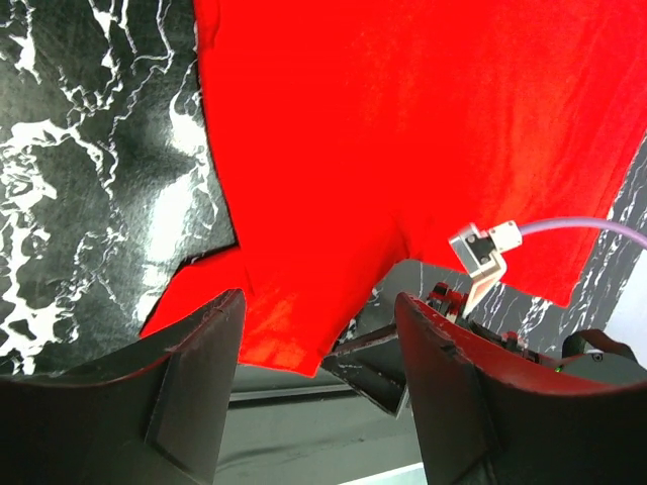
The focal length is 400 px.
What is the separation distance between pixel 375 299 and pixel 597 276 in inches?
18.10

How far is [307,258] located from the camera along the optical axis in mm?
328

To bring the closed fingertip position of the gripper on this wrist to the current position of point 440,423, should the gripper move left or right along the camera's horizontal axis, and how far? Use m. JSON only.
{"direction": "right", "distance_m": 0.030}

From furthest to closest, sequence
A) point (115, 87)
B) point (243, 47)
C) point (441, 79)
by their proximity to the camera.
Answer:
point (441, 79), point (243, 47), point (115, 87)

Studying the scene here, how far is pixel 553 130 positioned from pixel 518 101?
79mm

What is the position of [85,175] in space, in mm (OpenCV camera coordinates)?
(-141, -42, 230)

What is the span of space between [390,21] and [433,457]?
28.7cm

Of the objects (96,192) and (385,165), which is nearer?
(96,192)

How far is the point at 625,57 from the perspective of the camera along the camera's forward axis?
18.20 inches

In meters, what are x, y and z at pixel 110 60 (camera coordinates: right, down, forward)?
(-0.120, -0.104, 0.217)

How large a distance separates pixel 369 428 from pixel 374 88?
0.362 m

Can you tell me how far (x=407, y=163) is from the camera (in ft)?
1.126

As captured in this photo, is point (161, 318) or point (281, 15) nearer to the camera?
point (281, 15)

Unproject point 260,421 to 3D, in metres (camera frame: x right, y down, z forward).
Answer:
(-0.060, 0.163, 0.363)

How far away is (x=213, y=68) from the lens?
0.793 feet

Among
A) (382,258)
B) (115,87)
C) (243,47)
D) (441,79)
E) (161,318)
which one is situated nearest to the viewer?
(115,87)

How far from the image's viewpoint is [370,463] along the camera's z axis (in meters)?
0.472

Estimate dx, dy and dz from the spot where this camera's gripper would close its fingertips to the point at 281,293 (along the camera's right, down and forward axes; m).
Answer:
(-0.034, 0.020, 0.177)

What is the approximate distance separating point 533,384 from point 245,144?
0.792 feet

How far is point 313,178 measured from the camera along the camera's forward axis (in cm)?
30.1

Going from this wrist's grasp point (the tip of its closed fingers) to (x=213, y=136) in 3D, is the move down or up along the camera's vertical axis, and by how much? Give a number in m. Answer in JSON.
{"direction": "up", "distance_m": 0.091}

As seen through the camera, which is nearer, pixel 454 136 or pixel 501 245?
pixel 501 245

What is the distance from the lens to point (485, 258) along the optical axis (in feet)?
0.970

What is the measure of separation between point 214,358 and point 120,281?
0.185 metres

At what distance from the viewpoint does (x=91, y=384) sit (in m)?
0.052

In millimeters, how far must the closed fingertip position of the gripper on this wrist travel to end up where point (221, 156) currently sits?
155

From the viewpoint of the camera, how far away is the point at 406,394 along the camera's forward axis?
0.317m
